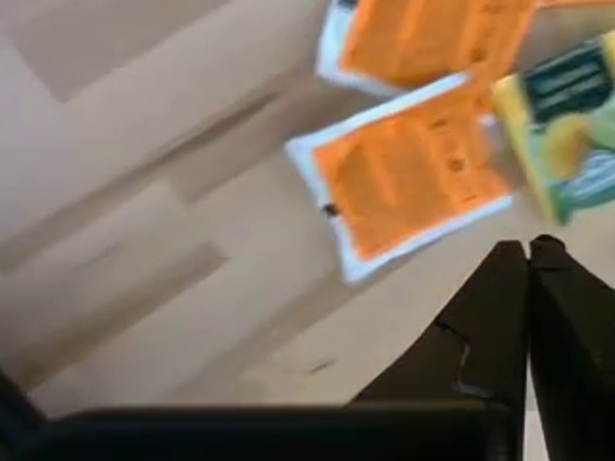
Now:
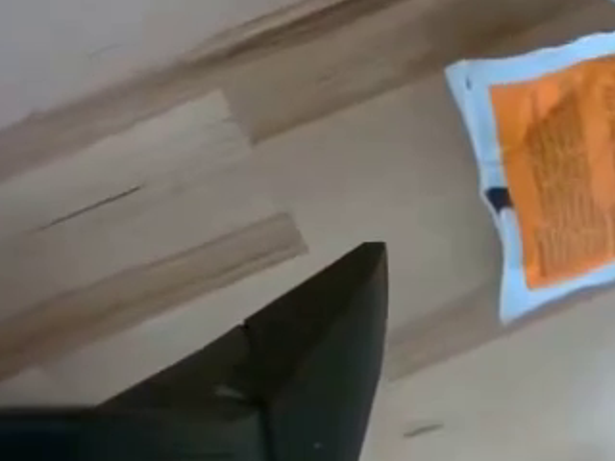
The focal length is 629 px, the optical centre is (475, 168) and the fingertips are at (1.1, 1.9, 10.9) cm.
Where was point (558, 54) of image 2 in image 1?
[345, 125]
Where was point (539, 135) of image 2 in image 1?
[345, 171]
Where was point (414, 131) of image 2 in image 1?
[275, 182]
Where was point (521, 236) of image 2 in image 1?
[349, 230]
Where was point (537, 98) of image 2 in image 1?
[339, 151]
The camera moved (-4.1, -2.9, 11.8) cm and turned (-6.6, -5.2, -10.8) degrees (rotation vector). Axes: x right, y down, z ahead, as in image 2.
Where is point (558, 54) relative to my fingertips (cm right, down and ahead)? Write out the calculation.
In image 1: (345, 125)
Lens distortion: small
Without the rotation = (345, 125) rotated by (6.6, 5.2, 10.8) degrees = (419, 34)
Shift in x = 419 − 558 = -139 px
Pixels from centre = 419 − 475 = -56 px
Depth = (focal length × move right − pixels from centre × move ahead) ÷ shift = (629 × (-4.1) − (-56) × 11.8) ÷ (-139) = (-2578.9 − (-660.8)) ÷ (-139) = -1918.1 ÷ (-139) = 13.8 cm
Right of the camera = (x − centre x) × depth ÷ focal length = (558 − 475) × 13.8 ÷ 629 = 1.8 cm
Down from the camera = (y − centre y) × depth ÷ focal length = (54 − 168) × 13.8 ÷ 629 = -2.5 cm
Offset = (right, down, depth) − fingertips = (1.8, -2.5, 13.8) − (1.1, 1.9, 10.9) = (0.7, -4.4, 2.9) cm
Would the fingertips close on that exact spot? no
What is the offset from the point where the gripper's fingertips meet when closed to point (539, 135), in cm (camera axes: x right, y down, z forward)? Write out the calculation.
In image 1: (345, 171)
Lens distortion: small
Without the rotation = (345, 171) rotated by (6.6, 5.2, 10.8) degrees = (411, 80)
Shift in x = 411 − 539 = -128 px
Pixels from centre = 411 − 475 = -64 px
Depth = (focal length × move right − pixels from centre × move ahead) ÷ shift = (629 × (-4.1) − (-64) × 11.8) ÷ (-128) = (-2578.9 − (-755.2)) ÷ (-128) = -1823.7 ÷ (-128) = 14.2 cm
Right of the camera = (x − centre x) × depth ÷ focal length = (539 − 475) × 14.2 ÷ 629 = 1.4 cm
Down from the camera = (y − centre y) × depth ÷ focal length = (135 − 168) × 14.2 ÷ 629 = -0.7 cm
Offset = (right, down, depth) − fingertips = (1.4, -0.7, 14.2) − (1.1, 1.9, 10.9) = (0.3, -2.6, 3.3) cm
Would the fingertips close on that exact spot? no
